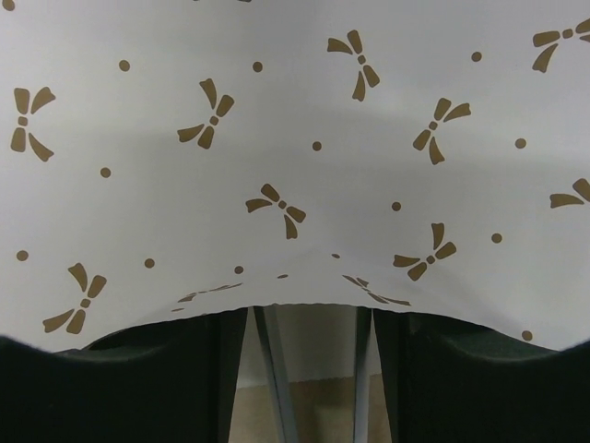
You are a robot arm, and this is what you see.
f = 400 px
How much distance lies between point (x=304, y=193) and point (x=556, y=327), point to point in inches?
4.2 inches.
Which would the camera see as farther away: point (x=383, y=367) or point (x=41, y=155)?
Point (x=41, y=155).
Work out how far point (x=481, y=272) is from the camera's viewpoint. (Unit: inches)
5.7 inches.
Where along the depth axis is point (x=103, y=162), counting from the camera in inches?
5.9 inches.
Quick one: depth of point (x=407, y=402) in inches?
3.6 inches.
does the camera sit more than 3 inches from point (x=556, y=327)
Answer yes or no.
Yes.
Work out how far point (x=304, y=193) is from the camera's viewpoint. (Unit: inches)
5.8 inches.
